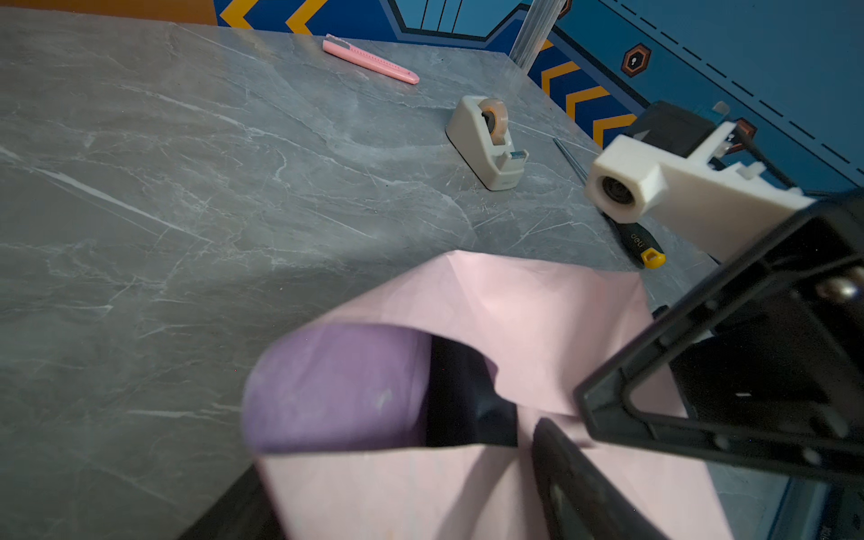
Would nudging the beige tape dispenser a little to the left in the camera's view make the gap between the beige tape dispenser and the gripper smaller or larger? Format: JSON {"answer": "smaller"}
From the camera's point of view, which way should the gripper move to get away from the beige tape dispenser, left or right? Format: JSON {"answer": "left"}
